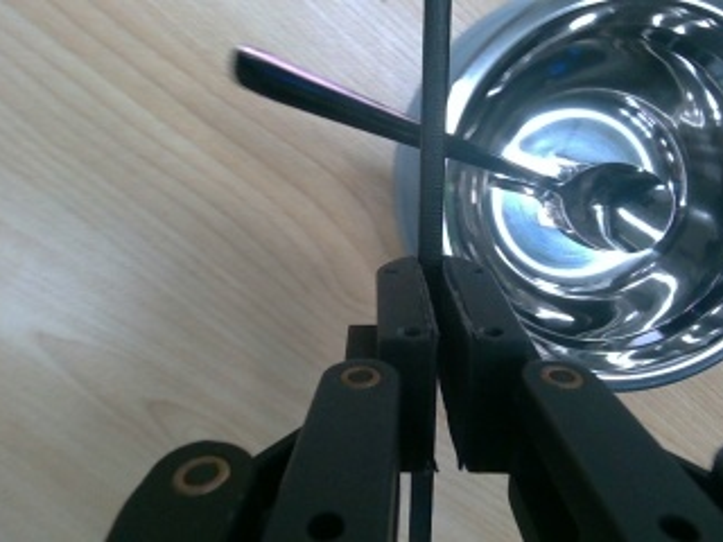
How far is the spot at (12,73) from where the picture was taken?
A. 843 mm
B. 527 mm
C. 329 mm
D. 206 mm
D

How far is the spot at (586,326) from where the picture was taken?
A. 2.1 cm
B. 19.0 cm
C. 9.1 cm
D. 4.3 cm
B

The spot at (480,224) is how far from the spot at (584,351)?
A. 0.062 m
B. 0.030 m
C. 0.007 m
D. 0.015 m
A

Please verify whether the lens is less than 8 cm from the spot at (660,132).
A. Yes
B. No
B

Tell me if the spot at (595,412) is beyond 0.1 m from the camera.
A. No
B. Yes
A

